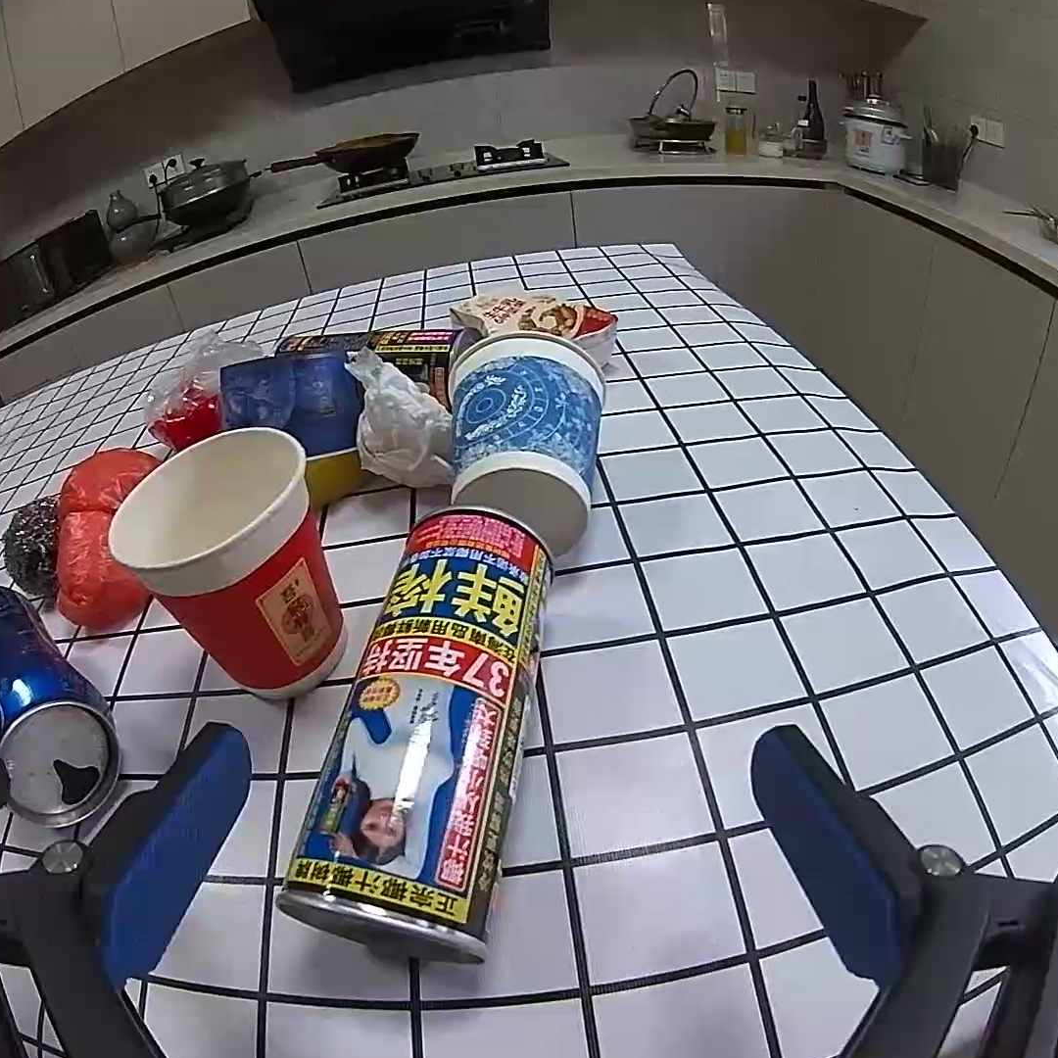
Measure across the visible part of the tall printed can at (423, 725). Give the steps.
Physical span ≈ 4.8 cm
Endpoints: (347, 700), (521, 757)
Span in the image = √((521 - 347)² + (757 - 700)²) = 183 px
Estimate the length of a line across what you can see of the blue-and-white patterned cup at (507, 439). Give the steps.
Physical span ≈ 5.6 cm
Endpoints: (454, 433), (595, 451)
Span in the image = √((595 - 454)² + (451 - 433)²) = 142 px
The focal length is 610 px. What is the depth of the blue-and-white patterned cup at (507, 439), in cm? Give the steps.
Depth = focal length · physical span / span in the image = 610 · 5.6 / 142 = 24.1 cm
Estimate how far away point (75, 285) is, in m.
1.60
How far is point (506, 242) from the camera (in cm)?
152.7
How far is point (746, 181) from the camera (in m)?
1.43
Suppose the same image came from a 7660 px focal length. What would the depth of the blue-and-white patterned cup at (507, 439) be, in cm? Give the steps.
Depth = focal length · physical span / span in the image = 7660 · 5.6 / 142 = 302.1 cm
